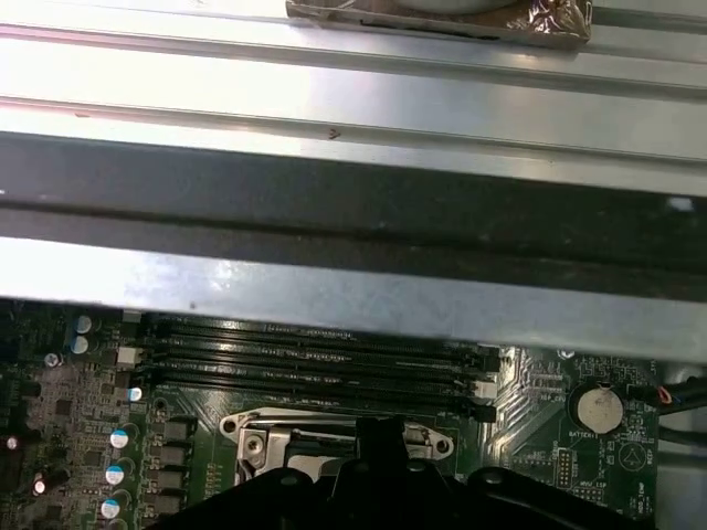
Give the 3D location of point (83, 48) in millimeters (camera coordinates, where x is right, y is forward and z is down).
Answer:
(-143, 231, -118)

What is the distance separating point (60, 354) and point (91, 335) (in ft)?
0.054

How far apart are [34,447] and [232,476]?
8.9 cm

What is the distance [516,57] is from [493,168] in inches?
2.41

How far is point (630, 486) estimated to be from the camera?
0.191 m

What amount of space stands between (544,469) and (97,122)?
0.908 feet

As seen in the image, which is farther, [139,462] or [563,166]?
[563,166]

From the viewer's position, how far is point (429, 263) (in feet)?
0.160

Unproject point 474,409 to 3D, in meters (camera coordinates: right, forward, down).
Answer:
(0.051, 0.182, 0.058)

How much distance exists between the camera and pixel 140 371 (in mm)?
182

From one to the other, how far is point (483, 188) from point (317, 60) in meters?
0.214

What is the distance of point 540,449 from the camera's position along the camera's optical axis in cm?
19.2

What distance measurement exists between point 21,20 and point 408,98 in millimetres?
209

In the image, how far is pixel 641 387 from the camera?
19.3cm

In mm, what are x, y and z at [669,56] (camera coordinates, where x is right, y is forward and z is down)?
(172, 233, -115)

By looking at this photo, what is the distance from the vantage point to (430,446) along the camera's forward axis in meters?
0.189

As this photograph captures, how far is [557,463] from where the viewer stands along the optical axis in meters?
0.192

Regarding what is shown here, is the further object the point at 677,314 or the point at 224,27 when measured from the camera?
the point at 224,27

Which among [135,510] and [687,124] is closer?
[135,510]

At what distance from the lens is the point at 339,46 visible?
0.760ft

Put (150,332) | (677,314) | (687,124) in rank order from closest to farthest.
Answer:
(677,314) → (150,332) → (687,124)

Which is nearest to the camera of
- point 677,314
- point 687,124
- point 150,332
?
point 677,314

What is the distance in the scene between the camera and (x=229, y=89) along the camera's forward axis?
23.0 centimetres
